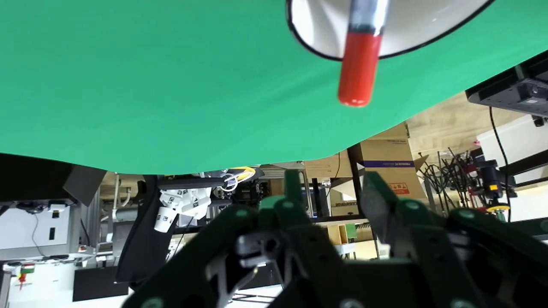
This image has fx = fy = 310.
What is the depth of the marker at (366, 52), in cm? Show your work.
True span: about 1.6 cm
Endpoints: (344, 49), (379, 54)
Apparent span = sqrt((379 - 344)^2 + (54 - 49)^2) = 35 px
Depth = focal length * true span / apparent span = 310 * 1.6 / 35 = 14.2 cm
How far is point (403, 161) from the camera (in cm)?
268.4
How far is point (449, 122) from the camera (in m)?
2.856
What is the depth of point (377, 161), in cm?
259.3
